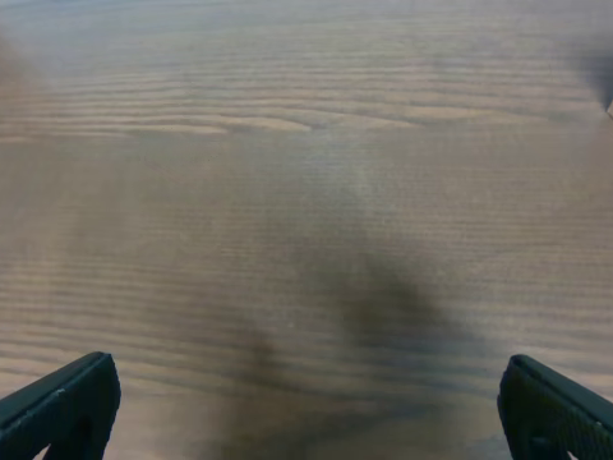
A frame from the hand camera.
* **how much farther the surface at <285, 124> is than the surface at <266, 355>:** 96 mm
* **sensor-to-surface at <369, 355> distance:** 198 mm
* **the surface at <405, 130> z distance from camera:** 283 mm
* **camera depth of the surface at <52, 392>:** 73 mm
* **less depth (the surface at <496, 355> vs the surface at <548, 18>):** the surface at <496, 355>
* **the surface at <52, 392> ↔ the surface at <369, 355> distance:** 149 mm
